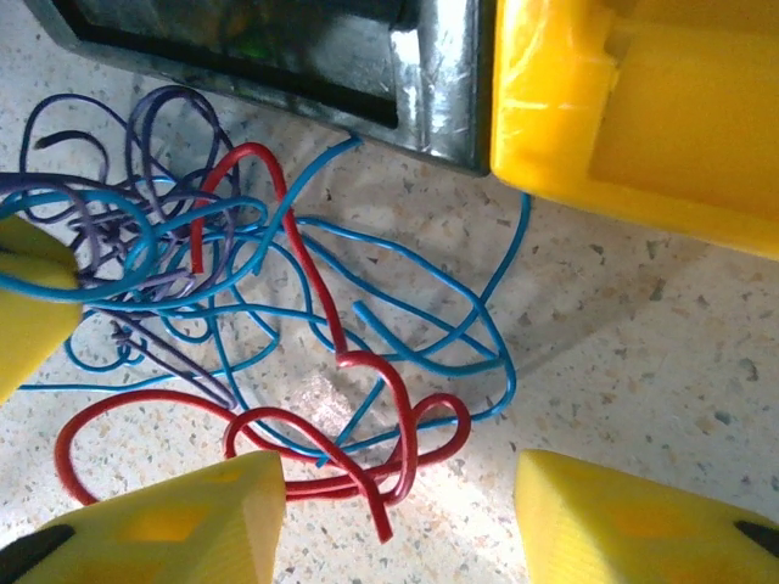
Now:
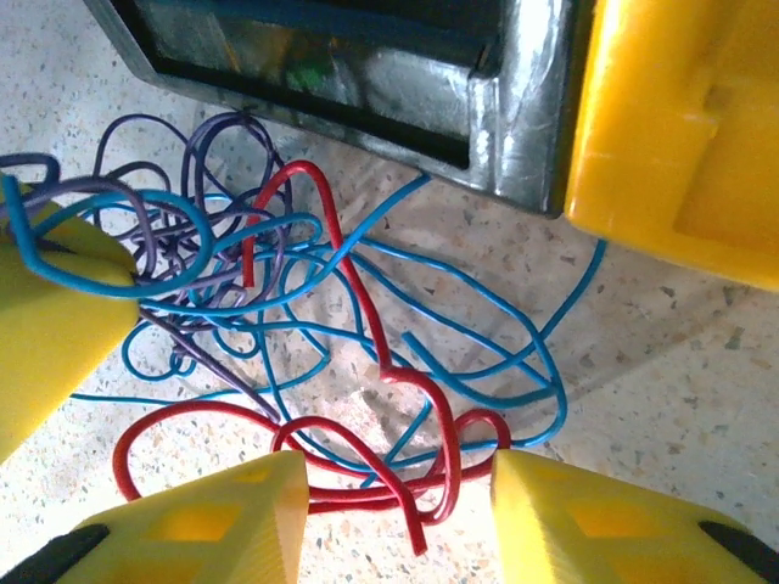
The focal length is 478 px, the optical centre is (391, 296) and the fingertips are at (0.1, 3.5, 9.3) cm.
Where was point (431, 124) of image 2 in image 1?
[360, 84]
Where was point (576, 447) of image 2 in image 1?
[517, 405]
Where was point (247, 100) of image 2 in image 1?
[186, 69]
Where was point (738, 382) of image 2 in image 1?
[661, 331]
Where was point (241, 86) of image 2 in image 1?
[176, 54]
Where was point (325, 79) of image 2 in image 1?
[263, 43]
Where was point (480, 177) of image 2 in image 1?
[409, 135]
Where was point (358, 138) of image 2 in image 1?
[295, 104]
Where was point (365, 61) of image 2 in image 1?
[297, 20]
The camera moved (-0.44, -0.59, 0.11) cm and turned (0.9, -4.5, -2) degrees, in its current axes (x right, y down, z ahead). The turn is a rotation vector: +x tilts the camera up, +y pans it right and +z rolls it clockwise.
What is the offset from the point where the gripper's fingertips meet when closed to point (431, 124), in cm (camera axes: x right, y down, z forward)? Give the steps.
Match in image 1: (360, 84)
Lens distortion: small
With the camera's turn undone = (360, 84) rotated by (-0.9, 4.5, 2) degrees = (405, 93)
Shift in y = 93 - 124 = -31 px
Pixels from centre = 93 - 296 = -203 px
Depth = (focal length * move down - pixels from centre * move ahead) / shift = (478 * (-0.59) - (-203) * 0.11) / (-31) = (-282.02 - (-22.33)) / (-31) = -259.69 / (-31) = 8.4 cm
Right of the camera = (x - centre x) * depth / focal length = (431 - 391) * 8.4 / 478 = 0.7 cm
Down from the camera = (y - centre y) * depth / focal length = (124 - 296) * 8.4 / 478 = -3.0 cm
From the fingertips = (right, down, depth) - fingertips = (0.7, -3.0, 8.4) - (0.1, 3.5, 9.3) = (0.6, -6.5, -0.9) cm
Would closing now pinch that exact spot? no
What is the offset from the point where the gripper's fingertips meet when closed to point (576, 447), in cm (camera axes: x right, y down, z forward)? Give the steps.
Match in image 1: (517, 405)
Lens distortion: small
With the camera's turn undone = (517, 405) rotated by (-0.9, 4.5, 2) degrees = (554, 421)
Shift in y = 421 - 447 = -26 px
Pixels from centre = 421 - 296 = 125 px
Depth = (focal length * move down - pixels from centre * move ahead) / shift = (478 * (-0.59) - 125 * 0.11) / (-26) = (-282.02 - 13.75) / (-26) = -295.77 / (-26) = 11.4 cm
Right of the camera = (x - centre x) * depth / focal length = (576 - 391) * 11.4 / 478 = 4.4 cm
Down from the camera = (y - centre y) * depth / focal length = (447 - 296) * 11.4 / 478 = 3.6 cm
From the fingertips = (right, down, depth) - fingertips = (4.4, 3.6, 11.4) - (0.1, 3.5, 9.3) = (4.3, 0.1, 2.1) cm
Would closing now pinch that exact spot? no
